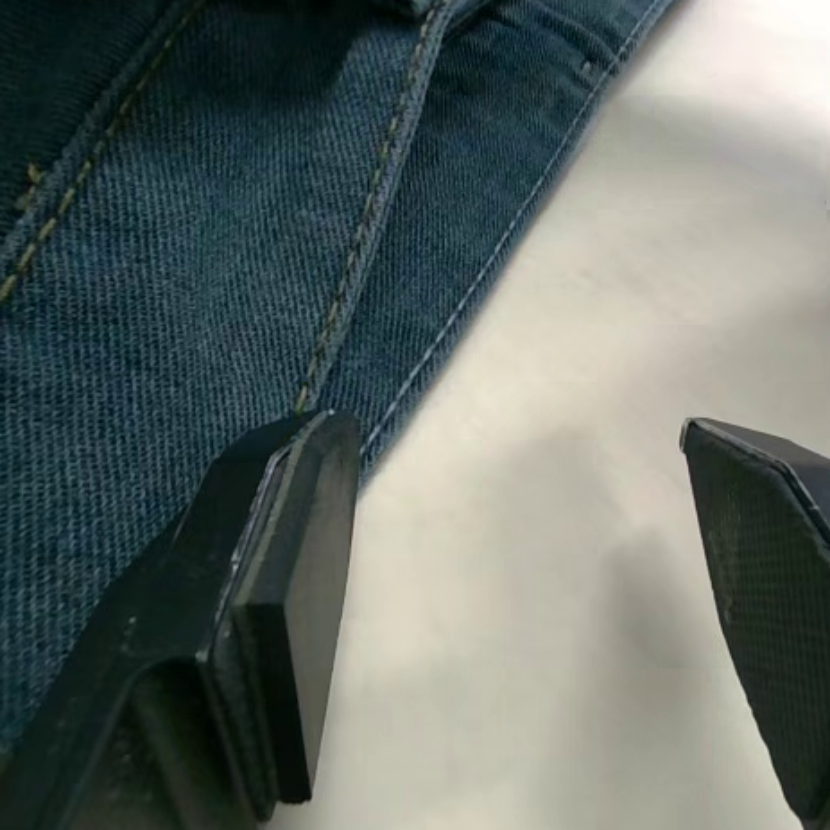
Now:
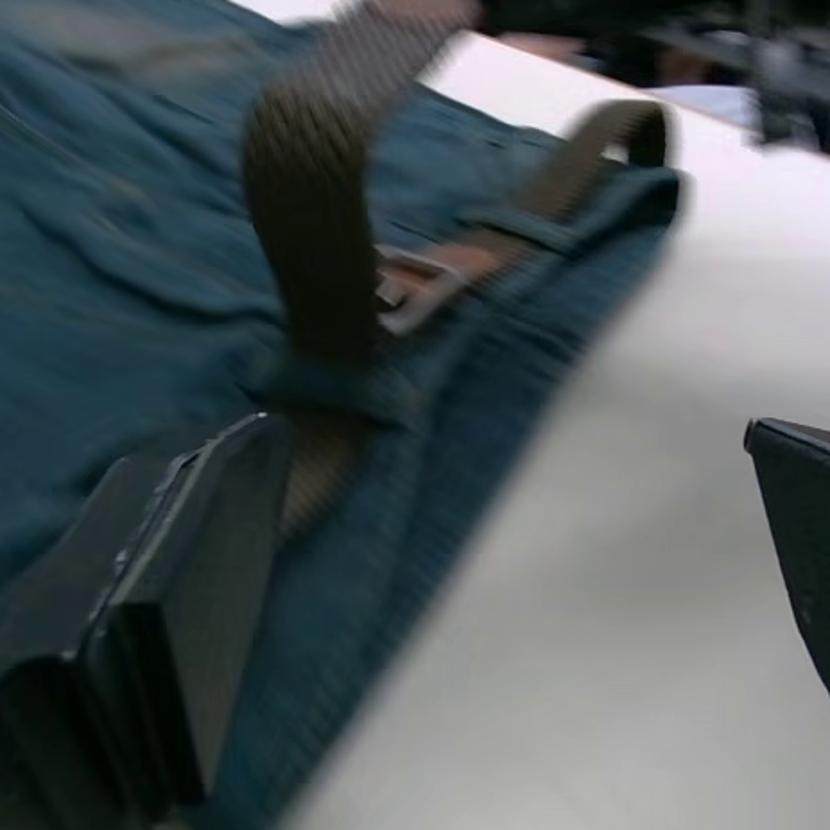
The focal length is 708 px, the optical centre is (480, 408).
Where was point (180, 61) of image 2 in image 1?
out of view
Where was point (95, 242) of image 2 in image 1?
out of view
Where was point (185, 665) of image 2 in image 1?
on the gripper
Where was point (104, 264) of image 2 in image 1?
out of view
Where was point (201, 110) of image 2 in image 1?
out of view
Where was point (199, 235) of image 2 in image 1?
out of view
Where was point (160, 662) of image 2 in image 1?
on the gripper
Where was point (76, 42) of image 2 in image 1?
out of view
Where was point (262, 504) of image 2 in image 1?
on the gripper
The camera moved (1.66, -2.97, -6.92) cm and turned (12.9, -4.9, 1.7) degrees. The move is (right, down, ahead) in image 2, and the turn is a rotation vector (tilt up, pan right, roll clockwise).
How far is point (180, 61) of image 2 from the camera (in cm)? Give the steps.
Match in image 1: out of view, so can't triangulate
Depth: about 37.5 cm
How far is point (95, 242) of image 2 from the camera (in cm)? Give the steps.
Match in image 1: out of view, so can't triangulate
Depth: about 24.4 cm
